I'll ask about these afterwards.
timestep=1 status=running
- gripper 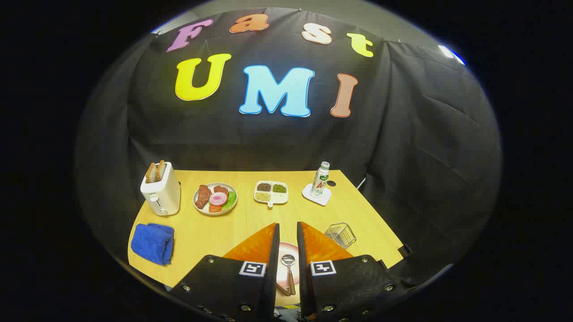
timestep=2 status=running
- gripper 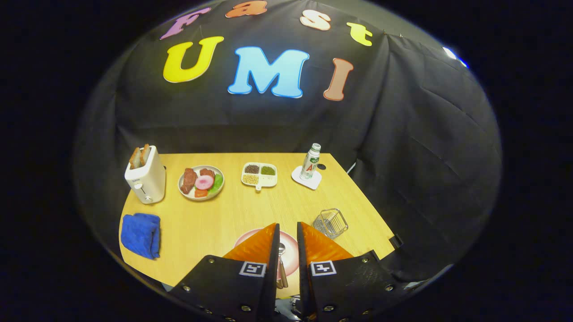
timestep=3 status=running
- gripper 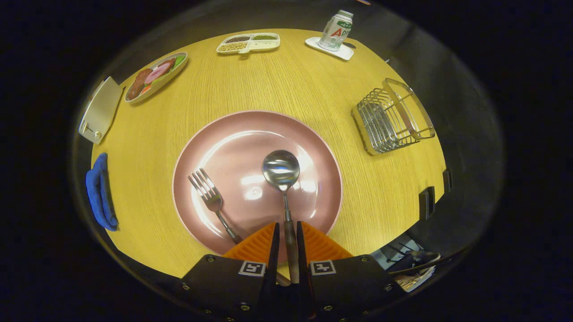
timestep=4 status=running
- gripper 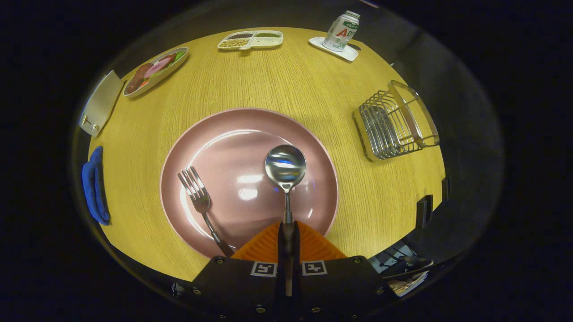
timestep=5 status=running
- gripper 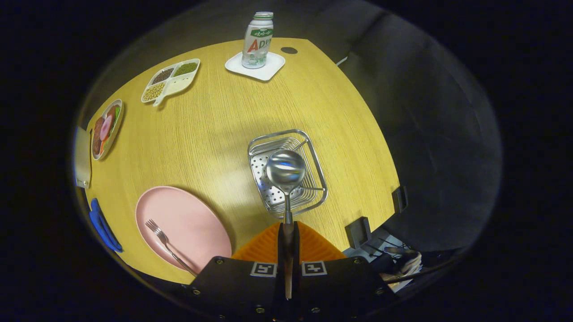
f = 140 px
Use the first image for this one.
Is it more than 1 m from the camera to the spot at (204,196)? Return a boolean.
False
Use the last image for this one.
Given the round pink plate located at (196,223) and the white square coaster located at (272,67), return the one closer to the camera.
round pink plate
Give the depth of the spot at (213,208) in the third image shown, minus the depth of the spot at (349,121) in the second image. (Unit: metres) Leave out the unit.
-0.706
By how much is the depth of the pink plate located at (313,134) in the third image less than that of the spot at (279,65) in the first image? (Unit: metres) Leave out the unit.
0.359
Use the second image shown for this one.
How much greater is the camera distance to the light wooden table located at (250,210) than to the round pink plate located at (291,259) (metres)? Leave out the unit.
0.140
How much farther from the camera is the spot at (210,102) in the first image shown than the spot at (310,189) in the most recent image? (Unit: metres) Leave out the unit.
0.291
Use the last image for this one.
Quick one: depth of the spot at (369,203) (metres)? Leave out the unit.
0.294
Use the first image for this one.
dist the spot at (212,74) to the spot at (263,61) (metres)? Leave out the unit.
0.244
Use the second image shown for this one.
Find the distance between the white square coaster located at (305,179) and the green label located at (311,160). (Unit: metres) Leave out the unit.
0.115
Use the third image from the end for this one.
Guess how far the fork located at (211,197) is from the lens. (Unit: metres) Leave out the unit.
0.149
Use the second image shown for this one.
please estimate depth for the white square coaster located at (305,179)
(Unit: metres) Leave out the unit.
0.679
